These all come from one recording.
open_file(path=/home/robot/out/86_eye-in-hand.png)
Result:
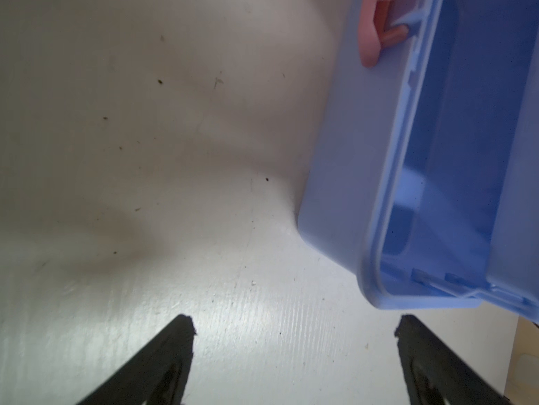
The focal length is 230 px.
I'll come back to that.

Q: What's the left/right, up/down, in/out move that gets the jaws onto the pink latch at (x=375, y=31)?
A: 3.7 cm to the right, 10.3 cm up and 6.4 cm forward
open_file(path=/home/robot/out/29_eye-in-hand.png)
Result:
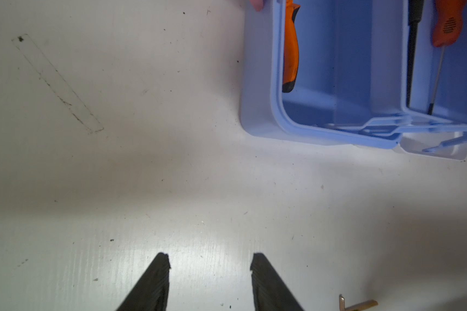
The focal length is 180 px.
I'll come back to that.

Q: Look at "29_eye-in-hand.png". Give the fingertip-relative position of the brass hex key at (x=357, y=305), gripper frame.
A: 20.3 cm to the right, 19.1 cm down and 7.6 cm forward
